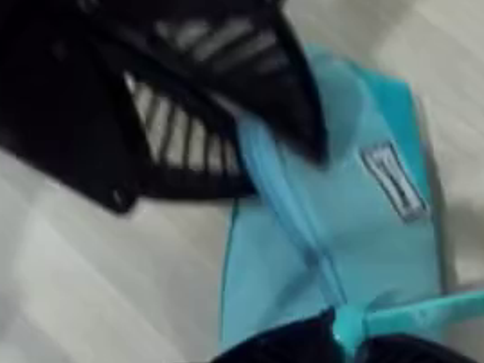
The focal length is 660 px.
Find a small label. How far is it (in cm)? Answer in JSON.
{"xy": [378, 155], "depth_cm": 25.2}
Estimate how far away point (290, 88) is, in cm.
20.6
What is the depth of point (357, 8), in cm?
30.3
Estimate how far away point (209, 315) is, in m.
0.326
